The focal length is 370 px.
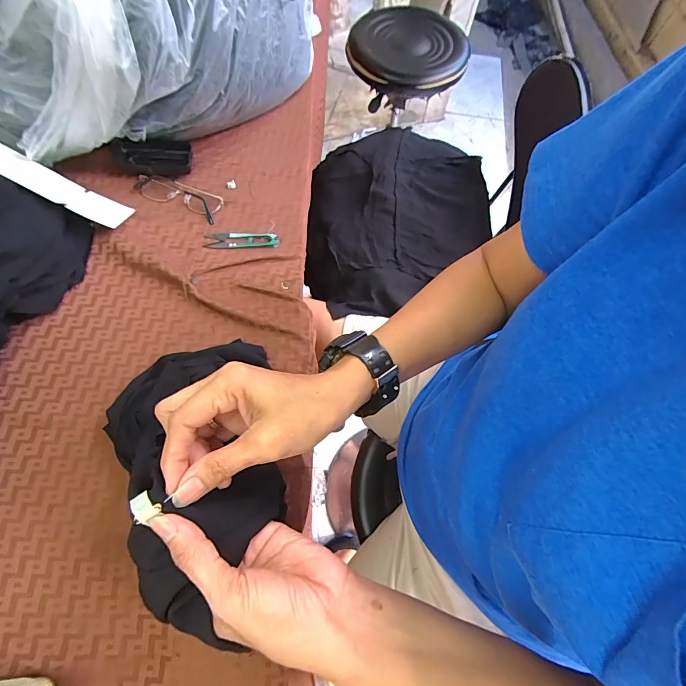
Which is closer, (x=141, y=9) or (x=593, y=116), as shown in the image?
(x=593, y=116)

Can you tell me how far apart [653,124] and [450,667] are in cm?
33.1

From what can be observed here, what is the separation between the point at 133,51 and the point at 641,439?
0.554m

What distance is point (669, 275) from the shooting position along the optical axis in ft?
0.658

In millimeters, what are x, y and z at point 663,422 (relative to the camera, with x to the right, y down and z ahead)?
(155, 39, 182)

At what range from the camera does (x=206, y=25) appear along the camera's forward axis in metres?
0.425

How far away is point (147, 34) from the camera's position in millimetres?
391

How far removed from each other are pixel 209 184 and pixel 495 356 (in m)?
0.473

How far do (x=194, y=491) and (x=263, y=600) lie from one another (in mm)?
74

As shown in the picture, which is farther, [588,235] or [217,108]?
[217,108]

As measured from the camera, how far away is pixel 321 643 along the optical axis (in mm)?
190

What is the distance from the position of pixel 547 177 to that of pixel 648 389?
17.8 centimetres

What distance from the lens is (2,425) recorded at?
0.386 metres

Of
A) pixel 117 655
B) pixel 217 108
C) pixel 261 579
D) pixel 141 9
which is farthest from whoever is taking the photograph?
pixel 217 108

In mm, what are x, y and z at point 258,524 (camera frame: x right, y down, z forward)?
(-59, 126, 246)

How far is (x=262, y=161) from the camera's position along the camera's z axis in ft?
1.861

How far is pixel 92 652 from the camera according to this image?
0.312m

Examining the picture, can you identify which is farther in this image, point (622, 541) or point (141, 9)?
point (141, 9)

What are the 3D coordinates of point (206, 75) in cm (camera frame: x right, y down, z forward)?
(-17.1, -33.2, 46.0)

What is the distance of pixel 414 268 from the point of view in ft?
2.017

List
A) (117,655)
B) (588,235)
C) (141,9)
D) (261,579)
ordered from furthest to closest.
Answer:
(141,9) > (117,655) > (588,235) > (261,579)

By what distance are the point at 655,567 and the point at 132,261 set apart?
1.858 ft

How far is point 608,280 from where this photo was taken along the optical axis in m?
0.224
